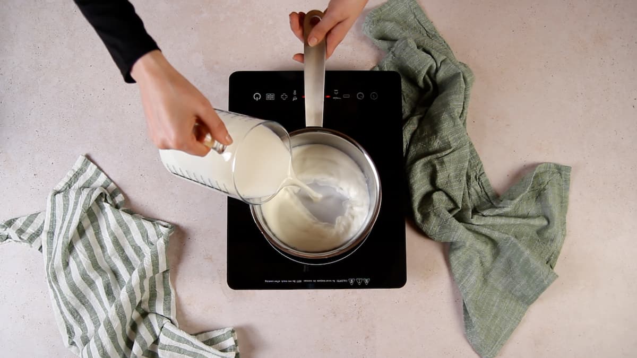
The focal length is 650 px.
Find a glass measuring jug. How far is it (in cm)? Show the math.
Pixel: (239, 160)
Edges: (164, 165), (290, 155)
Apparent size = sqrt((290 - 164)^2 + (165 - 155)^2) = 126 px
Physical size ≈ 15.9 cm
Depth = focal length * physical size / apparent size = 650 * 15.9 / 126 = 82.0 cm
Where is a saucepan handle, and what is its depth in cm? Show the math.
Pixel: (313, 72)
Edges: (312, 10), (315, 126)
Apparent size = sqrt((315 - 312)^2 + (126 - 10)^2) = 116 px
Physical size ≈ 16.2 cm
Depth = focal length * physical size / apparent size = 650 * 16.2 / 116 = 90.8 cm
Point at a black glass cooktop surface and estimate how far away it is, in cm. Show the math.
Pixel: (355, 120)
Edges: (313, 287), (338, 70)
Apparent size = sqrt((338 - 313)^2 + (287 - 70)^2) = 218 px
Physical size ≈ 34.2 cm
Depth = focal length * physical size / apparent size = 650 * 34.2 / 218 = 102.0 cm
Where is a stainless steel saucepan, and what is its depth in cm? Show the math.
Pixel: (328, 140)
Edges: (315, 10), (332, 256)
Apparent size = sqrt((332 - 315)^2 + (256 - 10)^2) = 247 px
Physical size ≈ 35.0 cm
Depth = focal length * physical size / apparent size = 650 * 35.0 / 247 = 92.1 cm
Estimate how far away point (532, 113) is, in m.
1.096
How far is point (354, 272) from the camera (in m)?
1.010
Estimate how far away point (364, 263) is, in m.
1.011
